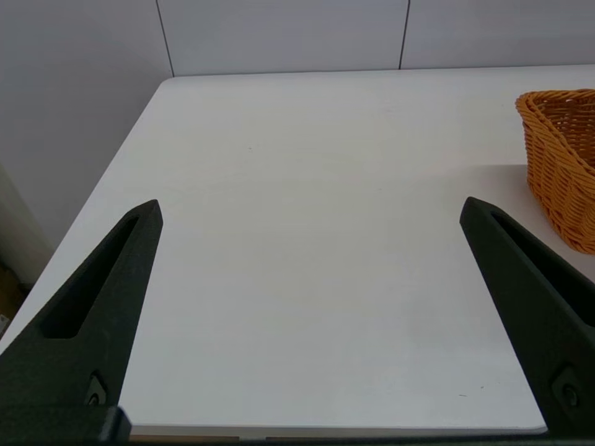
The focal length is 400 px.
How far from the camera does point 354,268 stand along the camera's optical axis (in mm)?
367

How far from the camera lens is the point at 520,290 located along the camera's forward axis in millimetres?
92

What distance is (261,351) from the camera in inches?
11.95

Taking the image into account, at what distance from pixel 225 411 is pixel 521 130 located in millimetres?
515

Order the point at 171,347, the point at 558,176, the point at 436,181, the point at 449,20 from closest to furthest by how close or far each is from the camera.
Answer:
1. the point at 171,347
2. the point at 558,176
3. the point at 436,181
4. the point at 449,20

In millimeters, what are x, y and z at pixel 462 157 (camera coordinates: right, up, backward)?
(205, 81, -500)

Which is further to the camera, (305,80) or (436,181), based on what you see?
(305,80)

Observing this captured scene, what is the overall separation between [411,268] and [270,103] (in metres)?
0.363

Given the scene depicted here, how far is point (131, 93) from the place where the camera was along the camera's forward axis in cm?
71.4

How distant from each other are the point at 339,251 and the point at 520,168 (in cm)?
26.3

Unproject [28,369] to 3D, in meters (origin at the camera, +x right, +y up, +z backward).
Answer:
(-0.044, -0.024, -0.064)

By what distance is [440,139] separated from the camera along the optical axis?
0.533m

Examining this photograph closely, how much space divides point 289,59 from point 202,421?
59.0cm

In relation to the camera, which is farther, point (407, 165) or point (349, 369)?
point (407, 165)

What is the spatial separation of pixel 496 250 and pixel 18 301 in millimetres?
1336

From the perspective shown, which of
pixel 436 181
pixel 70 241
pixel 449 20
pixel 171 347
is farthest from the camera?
pixel 449 20

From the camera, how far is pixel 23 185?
33.43 inches

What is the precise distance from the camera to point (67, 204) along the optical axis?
0.880 meters

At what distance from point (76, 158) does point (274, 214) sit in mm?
584

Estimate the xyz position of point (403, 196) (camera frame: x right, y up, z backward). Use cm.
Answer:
(11.6, 3.0, -44.5)

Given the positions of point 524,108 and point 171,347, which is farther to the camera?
point 524,108

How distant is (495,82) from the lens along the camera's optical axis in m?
0.658

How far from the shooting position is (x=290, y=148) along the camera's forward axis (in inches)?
20.39
